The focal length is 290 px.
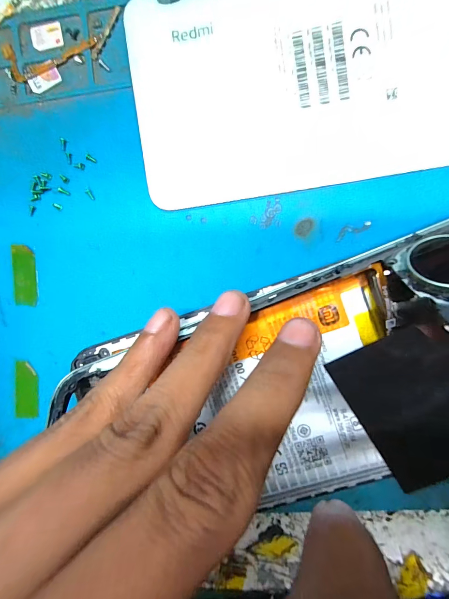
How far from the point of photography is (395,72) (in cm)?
9.9

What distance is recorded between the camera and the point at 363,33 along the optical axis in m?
0.099

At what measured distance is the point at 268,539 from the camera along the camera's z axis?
113 millimetres

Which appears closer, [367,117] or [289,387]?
[289,387]

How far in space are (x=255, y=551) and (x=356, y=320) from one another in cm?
9.7

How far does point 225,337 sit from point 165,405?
2.4 cm

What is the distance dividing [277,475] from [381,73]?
14.2cm

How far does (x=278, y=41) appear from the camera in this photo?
10.1cm

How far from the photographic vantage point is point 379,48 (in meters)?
0.099

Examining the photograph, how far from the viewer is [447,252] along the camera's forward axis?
0.267 ft

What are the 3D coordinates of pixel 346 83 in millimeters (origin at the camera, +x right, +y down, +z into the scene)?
(42, -74, 101)

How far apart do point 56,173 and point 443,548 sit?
0.660ft

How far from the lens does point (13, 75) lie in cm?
11.4

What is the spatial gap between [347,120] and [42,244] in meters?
0.122

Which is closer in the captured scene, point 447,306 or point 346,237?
point 447,306

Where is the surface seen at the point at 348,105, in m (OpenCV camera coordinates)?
(0.043, -0.067, 0.102)

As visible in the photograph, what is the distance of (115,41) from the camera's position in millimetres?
111

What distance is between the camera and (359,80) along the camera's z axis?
100mm

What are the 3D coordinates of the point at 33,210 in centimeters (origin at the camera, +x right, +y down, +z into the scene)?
(-7.5, -3.5, 11.5)

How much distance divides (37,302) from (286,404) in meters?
0.105

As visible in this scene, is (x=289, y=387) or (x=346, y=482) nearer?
(x=289, y=387)
